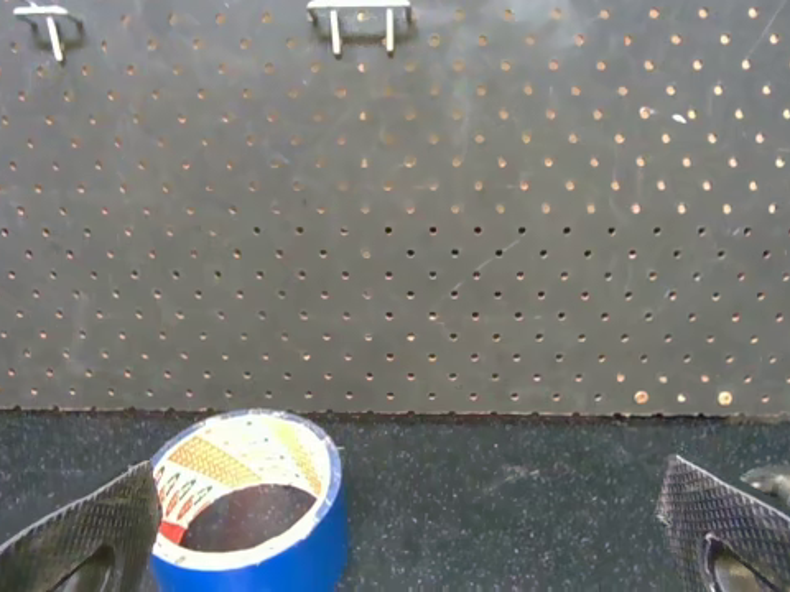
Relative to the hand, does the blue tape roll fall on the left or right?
left
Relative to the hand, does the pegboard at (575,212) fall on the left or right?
right
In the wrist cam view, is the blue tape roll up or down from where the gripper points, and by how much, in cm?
11.7 centimeters down
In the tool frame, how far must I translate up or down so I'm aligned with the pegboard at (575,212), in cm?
2.5 centimeters down
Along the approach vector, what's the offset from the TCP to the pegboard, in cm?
21.6 centimeters
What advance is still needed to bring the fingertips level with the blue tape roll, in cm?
6.4 centimeters
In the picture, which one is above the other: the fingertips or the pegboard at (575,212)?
the pegboard at (575,212)
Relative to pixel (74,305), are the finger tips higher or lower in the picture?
lower
